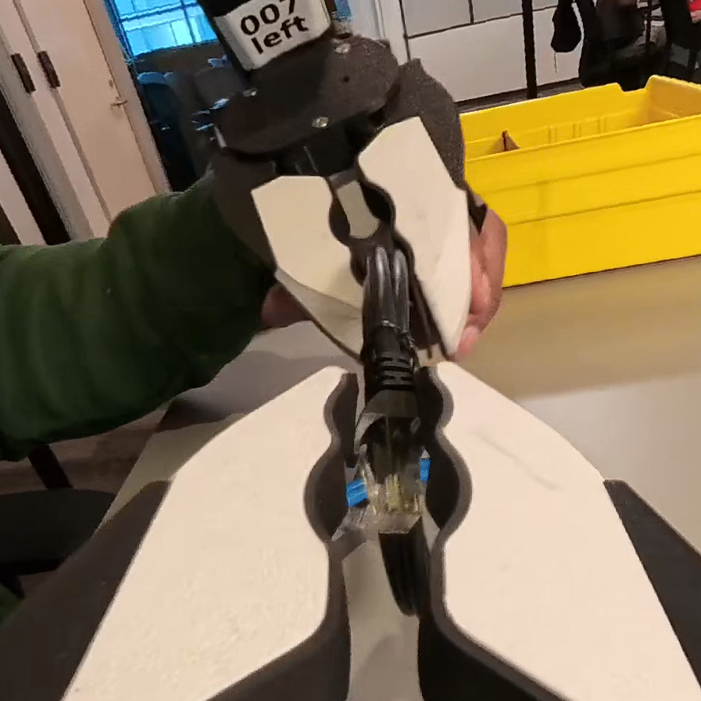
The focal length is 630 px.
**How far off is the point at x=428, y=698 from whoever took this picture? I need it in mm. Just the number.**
73

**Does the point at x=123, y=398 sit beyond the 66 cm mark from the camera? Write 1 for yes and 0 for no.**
0

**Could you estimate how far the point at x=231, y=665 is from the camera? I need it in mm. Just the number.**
66

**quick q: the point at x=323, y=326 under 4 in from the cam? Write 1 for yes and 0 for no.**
0

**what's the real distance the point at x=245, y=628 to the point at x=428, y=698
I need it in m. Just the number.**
0.024

